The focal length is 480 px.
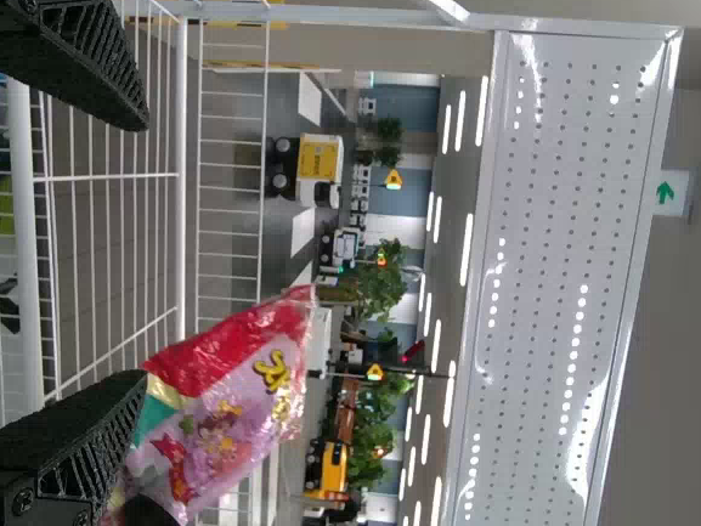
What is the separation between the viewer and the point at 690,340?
232.6cm

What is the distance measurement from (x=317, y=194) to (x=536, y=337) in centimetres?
431.0

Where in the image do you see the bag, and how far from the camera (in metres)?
[224,406], 0.319 metres

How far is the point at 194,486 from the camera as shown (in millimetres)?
314

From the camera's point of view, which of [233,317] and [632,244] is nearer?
[233,317]

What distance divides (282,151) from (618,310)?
450.3 cm

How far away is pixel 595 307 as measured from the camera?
555 millimetres

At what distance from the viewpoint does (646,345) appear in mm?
2665

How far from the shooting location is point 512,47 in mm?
501

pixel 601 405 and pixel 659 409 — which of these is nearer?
pixel 601 405

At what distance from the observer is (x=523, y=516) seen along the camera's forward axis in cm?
61.3

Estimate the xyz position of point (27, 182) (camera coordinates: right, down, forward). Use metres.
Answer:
(-0.212, -0.053, 0.304)

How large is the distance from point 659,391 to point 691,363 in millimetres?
318

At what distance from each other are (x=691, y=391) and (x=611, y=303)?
7.442ft

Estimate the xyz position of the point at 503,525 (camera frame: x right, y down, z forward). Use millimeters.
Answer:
(194, 333, 616)

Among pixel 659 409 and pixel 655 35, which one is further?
pixel 659 409

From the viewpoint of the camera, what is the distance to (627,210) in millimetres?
531

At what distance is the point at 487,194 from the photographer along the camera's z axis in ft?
1.750
